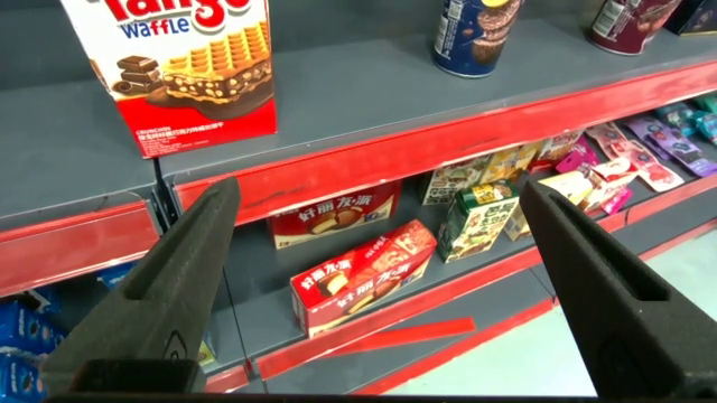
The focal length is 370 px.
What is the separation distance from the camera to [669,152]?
80.8 cm

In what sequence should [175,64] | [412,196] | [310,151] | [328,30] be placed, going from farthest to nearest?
[412,196] > [328,30] > [310,151] > [175,64]

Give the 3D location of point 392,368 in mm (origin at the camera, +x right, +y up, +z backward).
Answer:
(76, -357, -785)

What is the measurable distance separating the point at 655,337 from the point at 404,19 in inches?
14.55

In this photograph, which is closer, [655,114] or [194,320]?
[194,320]

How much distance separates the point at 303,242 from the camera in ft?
2.071

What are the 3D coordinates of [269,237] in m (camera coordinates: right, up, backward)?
(-0.150, -0.062, -0.632)

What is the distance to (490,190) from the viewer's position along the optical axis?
54.6cm

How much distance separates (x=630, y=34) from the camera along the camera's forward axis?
0.347 m

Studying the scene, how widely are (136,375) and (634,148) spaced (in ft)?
3.251

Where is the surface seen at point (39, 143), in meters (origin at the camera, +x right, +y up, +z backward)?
(-0.214, 0.039, -0.246)

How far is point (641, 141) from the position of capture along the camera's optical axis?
2.747 feet

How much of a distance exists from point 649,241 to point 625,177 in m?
0.469

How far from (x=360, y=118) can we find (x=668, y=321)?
22.4 cm

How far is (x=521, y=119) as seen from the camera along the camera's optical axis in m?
0.316

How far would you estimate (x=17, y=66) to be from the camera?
30.4 centimetres

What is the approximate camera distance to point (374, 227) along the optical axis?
66.3 cm

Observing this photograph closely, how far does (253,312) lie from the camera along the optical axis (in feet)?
1.810

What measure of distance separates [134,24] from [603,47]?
1.338 feet

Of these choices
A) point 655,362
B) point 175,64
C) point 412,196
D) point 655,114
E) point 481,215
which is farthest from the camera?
point 655,114

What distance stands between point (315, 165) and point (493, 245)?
466 millimetres

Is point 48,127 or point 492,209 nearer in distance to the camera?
point 48,127

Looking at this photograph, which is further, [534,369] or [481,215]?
[534,369]
